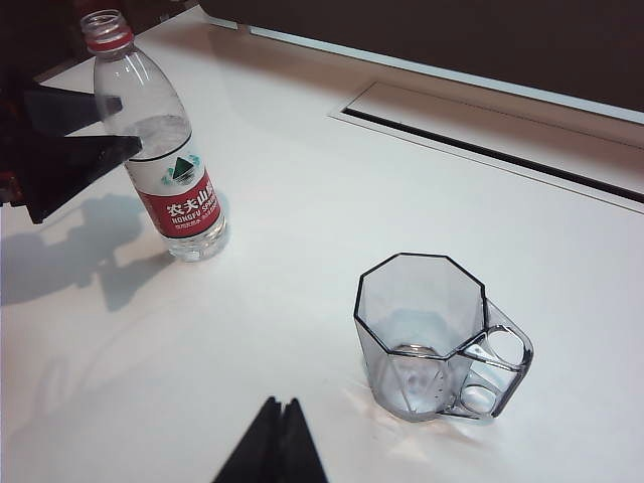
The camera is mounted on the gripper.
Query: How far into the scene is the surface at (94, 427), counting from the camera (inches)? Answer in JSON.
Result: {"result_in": 13.7}
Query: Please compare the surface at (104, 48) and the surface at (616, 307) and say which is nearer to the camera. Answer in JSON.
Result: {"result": "surface at (104, 48)"}
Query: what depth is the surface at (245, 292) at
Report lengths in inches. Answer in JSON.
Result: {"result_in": 16.8}
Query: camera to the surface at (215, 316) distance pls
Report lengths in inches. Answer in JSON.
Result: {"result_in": 16.1}
